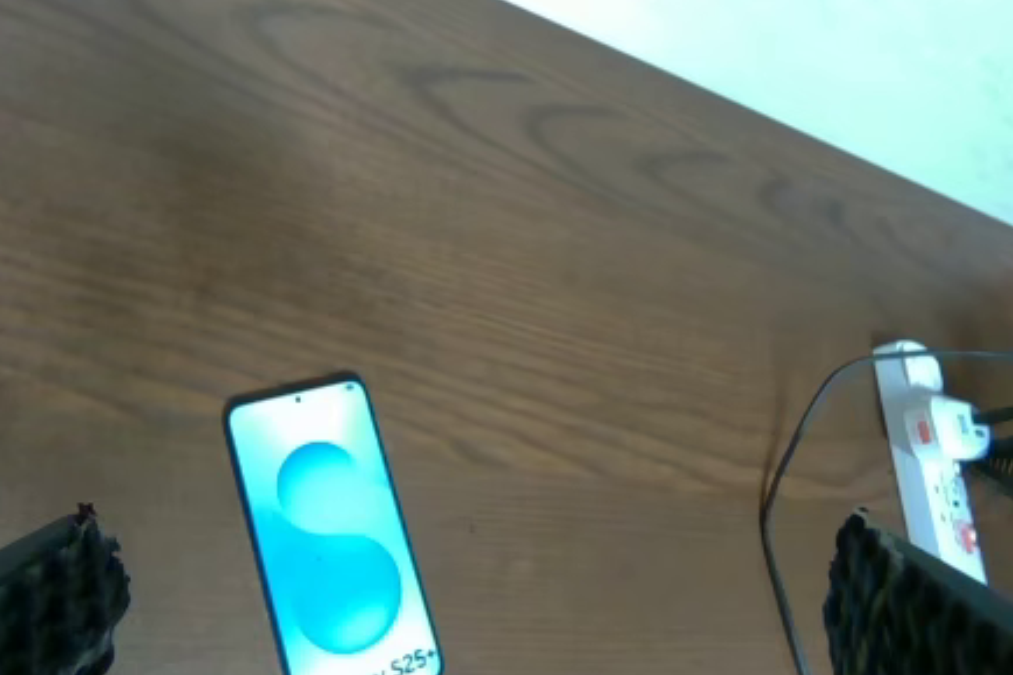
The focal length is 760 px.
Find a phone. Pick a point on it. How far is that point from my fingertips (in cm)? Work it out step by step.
Where the fingertips would meet: at (475, 569), depth ≈ 9.5 cm
Phone: at (341, 578), depth ≈ 36.6 cm
Ahead = object depth - fingertip depth = 36.6 - 9.5 = 27.1 cm
Right of the fingertips ≈ -6.8 cm
Down from the fingertips ≈ 10.1 cm
Total distance = sqrt(ahead^2 + right^2 + down^2) = sqrt(27.1^2 + (-6.8)^2 + 10.1^2) = 29.7 cm
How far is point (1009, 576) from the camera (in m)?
0.65
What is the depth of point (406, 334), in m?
0.44
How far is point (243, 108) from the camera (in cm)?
43.5
